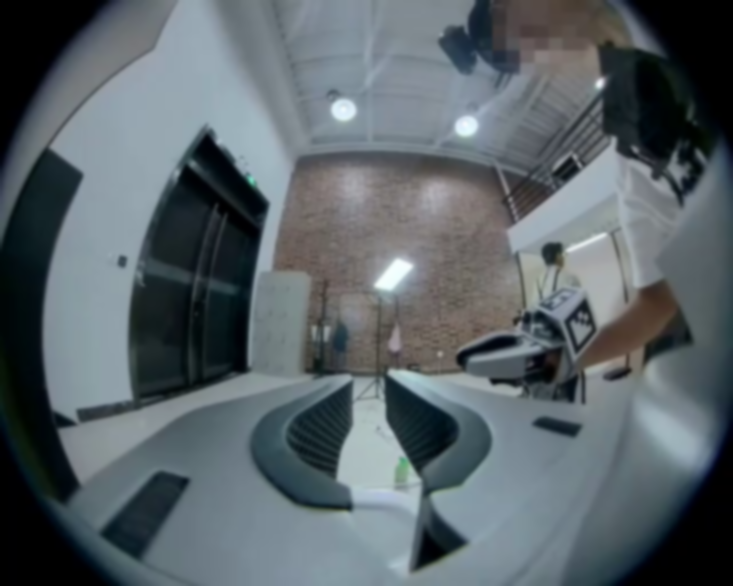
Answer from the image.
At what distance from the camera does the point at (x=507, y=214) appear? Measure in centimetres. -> 351
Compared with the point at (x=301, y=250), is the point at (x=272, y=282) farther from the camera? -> no
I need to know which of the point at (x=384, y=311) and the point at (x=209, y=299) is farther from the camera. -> point at (x=384, y=311)
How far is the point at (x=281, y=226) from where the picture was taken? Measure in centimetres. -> 345
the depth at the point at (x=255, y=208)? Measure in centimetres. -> 274
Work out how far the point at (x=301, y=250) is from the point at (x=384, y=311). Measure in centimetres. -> 205
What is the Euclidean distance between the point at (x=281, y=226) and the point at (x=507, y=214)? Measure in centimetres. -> 548
